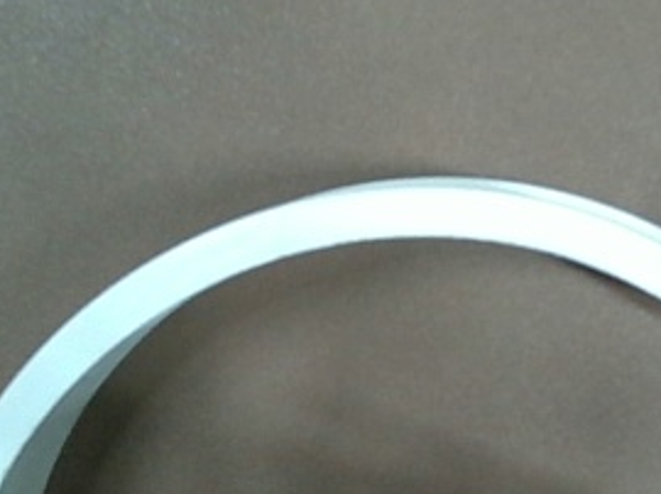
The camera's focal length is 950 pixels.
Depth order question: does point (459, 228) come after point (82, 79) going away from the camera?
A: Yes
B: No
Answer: B
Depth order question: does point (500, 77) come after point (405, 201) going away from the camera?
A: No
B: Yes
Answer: B
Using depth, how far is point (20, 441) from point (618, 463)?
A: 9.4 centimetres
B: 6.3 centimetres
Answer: A
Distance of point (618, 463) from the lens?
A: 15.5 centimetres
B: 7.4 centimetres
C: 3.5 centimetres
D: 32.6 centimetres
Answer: A
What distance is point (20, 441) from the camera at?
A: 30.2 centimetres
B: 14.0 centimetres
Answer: B
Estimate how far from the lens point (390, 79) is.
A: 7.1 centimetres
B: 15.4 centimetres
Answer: B
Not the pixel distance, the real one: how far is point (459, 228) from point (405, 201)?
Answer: 0.8 centimetres
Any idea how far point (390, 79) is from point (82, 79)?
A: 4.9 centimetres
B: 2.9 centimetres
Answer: A
